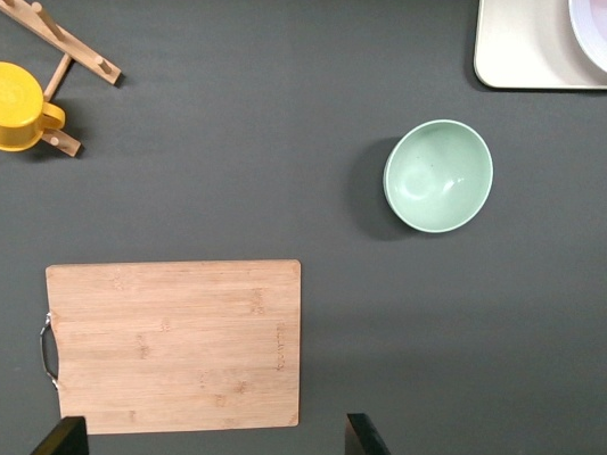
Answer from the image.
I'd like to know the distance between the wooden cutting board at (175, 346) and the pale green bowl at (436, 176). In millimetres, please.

412 mm

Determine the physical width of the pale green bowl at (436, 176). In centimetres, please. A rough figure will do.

13 cm

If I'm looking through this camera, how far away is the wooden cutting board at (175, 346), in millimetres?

597 mm

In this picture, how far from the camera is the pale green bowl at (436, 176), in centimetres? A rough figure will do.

57 cm

